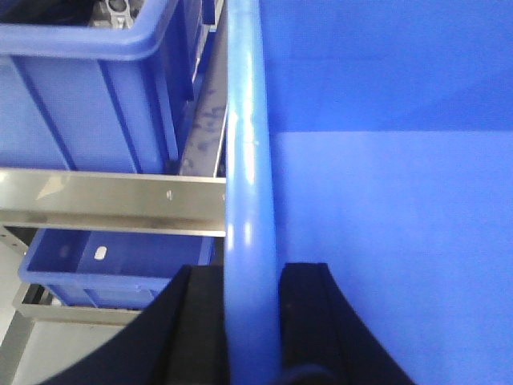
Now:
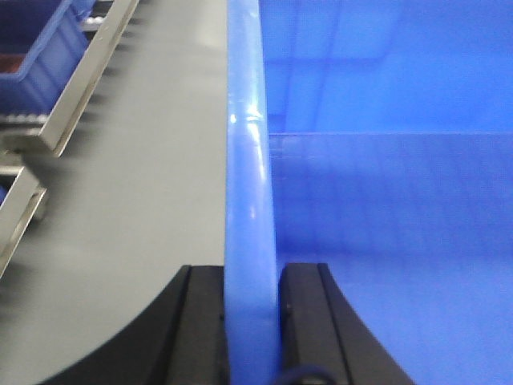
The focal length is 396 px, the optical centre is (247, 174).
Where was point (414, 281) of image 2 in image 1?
[414, 279]
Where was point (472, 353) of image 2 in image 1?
[473, 351]
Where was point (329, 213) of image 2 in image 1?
[329, 212]
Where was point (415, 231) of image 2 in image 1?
[416, 229]
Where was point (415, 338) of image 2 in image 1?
[416, 337]
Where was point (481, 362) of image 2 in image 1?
[482, 360]
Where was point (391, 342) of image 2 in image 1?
[392, 340]
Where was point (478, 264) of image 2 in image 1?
[479, 262]
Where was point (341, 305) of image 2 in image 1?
on the gripper
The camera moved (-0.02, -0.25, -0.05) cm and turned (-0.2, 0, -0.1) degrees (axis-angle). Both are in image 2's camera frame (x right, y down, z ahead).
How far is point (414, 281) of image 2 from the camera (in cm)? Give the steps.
Same point in image 1: (414, 279)
Lens distortion: small
Without the rotation = (414, 279) rotated by (0.2, 0, 0.1) degrees = (414, 278)
Parallax in y = 278 - 281 = -3 px, too small to triangulate
Estimated depth ≈ 27.6 cm
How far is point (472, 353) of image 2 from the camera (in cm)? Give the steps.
Same point in image 1: (473, 351)
Lens distortion: small
Without the rotation = (473, 351) rotated by (0.2, 0, 0.1) degrees = (472, 350)
Parallax in y = 350 - 353 = -3 px, too small to triangulate
Estimated depth ≈ 26.4 cm
